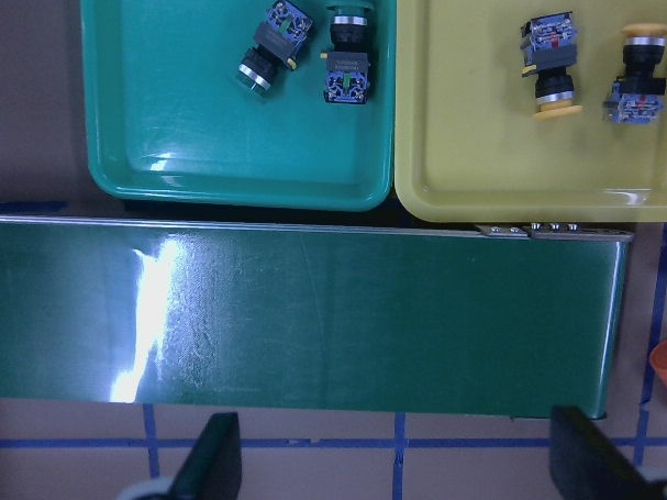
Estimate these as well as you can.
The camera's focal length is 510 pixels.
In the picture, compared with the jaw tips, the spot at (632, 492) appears lower.
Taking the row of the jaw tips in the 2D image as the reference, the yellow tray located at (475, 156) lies above it.
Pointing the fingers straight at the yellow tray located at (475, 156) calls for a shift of 9cm right and 9cm up.
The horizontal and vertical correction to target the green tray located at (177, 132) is 16cm left and 12cm up.
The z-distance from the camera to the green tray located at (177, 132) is 44cm.
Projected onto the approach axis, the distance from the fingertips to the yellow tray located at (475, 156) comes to 29cm.
